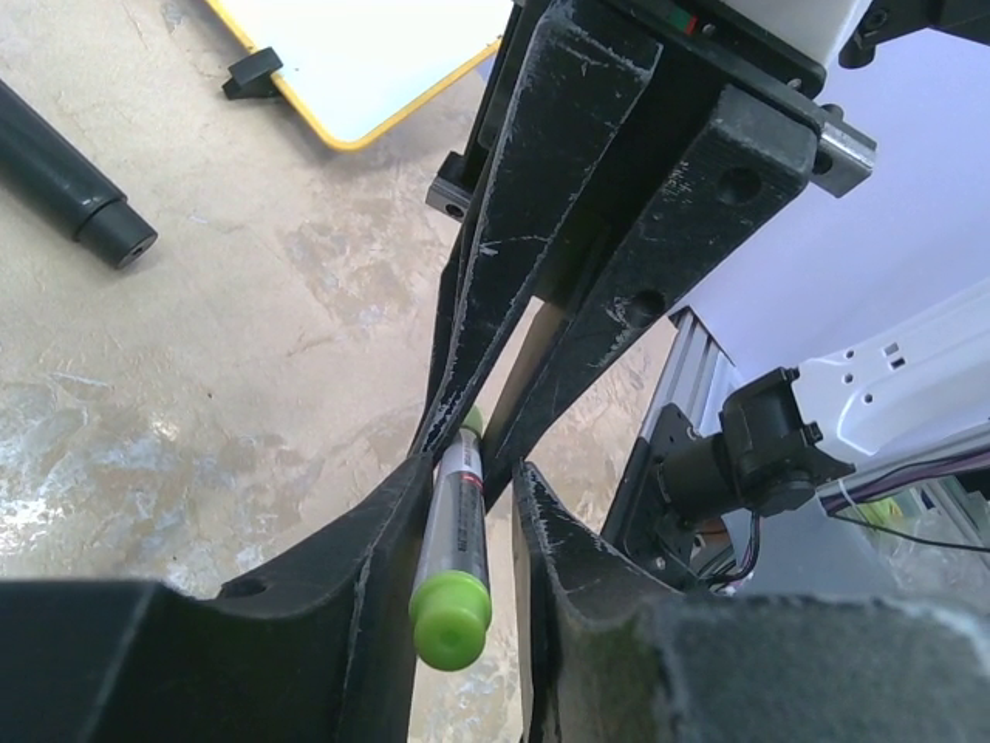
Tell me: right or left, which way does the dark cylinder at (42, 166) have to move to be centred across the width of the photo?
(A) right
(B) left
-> A
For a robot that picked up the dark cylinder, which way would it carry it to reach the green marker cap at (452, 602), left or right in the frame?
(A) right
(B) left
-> A
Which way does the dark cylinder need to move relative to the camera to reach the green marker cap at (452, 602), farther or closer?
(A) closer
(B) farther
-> A
